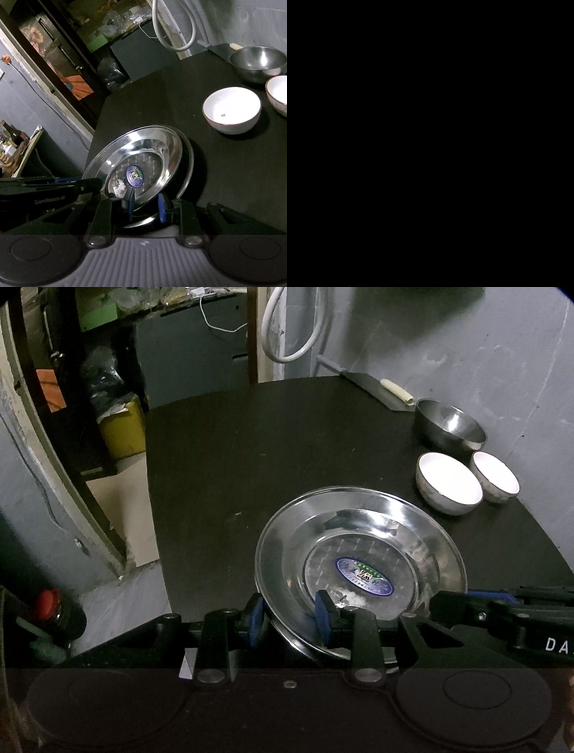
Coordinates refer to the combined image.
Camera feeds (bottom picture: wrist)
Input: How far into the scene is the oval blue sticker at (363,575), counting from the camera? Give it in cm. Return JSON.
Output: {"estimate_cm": 19.6}
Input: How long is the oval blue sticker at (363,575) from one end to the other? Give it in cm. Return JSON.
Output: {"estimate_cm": 5.1}
